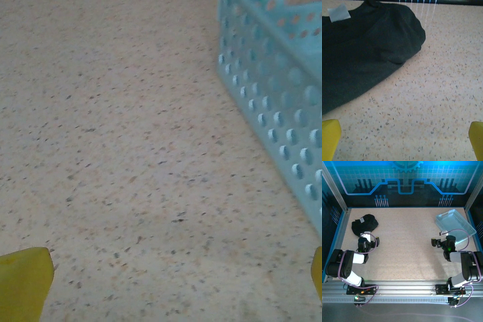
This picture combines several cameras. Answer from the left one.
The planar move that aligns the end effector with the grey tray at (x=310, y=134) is 6.8 cm right and 2.6 cm up.
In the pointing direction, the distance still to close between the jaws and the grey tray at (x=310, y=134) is 6.0 cm.
